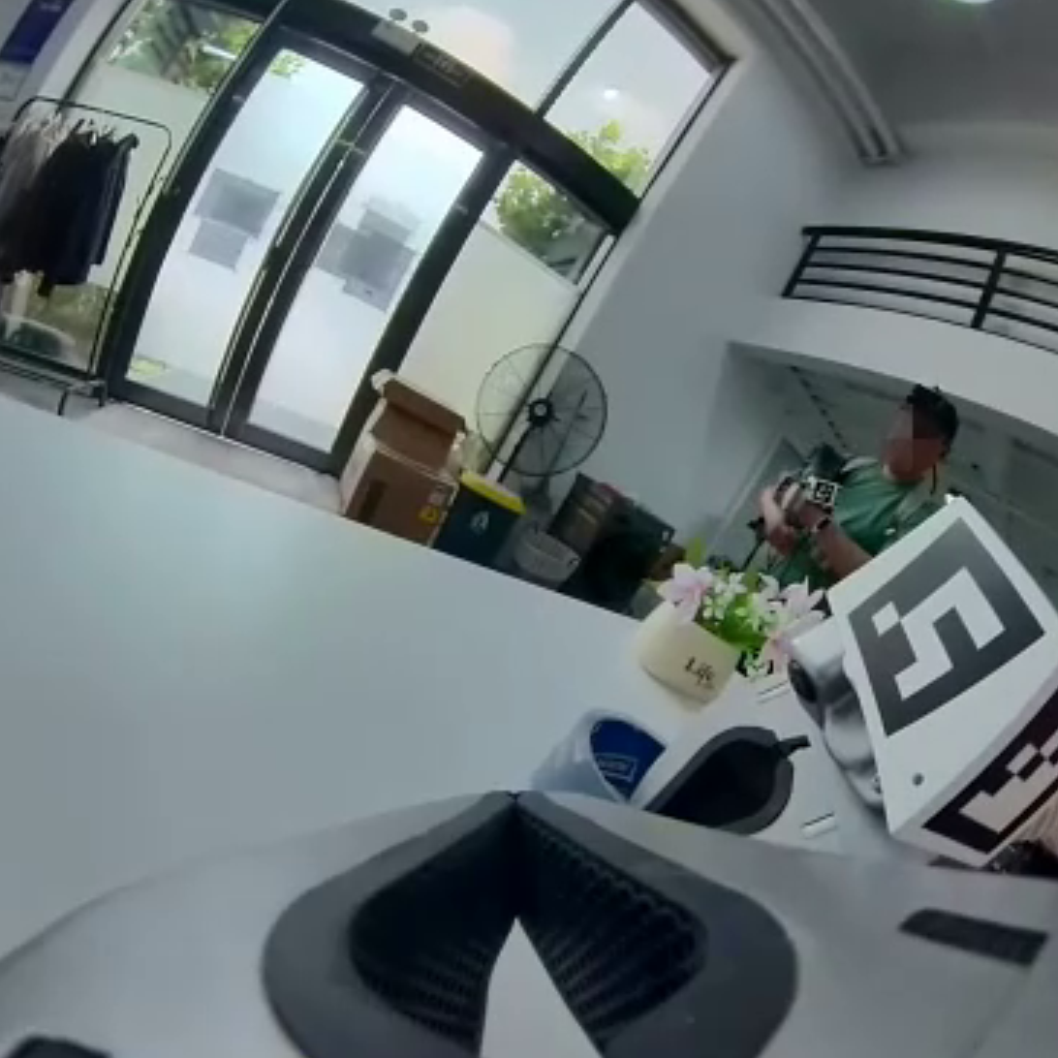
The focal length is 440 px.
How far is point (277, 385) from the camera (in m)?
2.351
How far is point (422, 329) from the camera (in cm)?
248.2
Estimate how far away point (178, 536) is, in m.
0.268
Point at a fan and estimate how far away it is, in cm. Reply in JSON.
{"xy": [530, 417], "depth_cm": 247.3}
